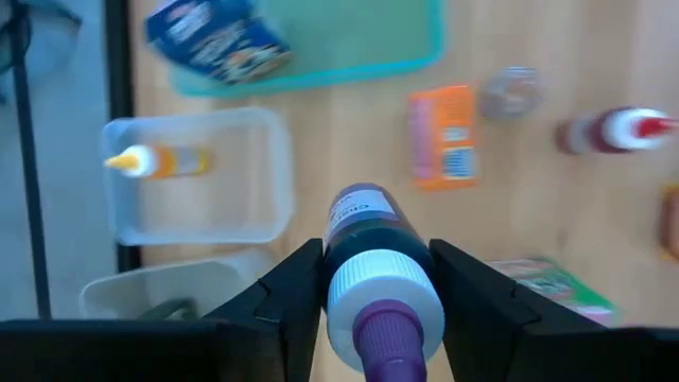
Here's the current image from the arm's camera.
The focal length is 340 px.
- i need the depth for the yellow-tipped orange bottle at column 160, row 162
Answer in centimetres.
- 32.0 centimetres.
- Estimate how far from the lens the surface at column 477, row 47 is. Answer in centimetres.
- 33.4 centimetres.
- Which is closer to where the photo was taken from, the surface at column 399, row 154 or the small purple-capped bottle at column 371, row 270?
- The small purple-capped bottle at column 371, row 270.
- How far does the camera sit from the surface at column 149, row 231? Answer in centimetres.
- 38.4 centimetres.
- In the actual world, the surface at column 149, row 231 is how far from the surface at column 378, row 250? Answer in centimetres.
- 37.5 centimetres.
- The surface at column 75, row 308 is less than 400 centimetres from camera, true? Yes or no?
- Yes.
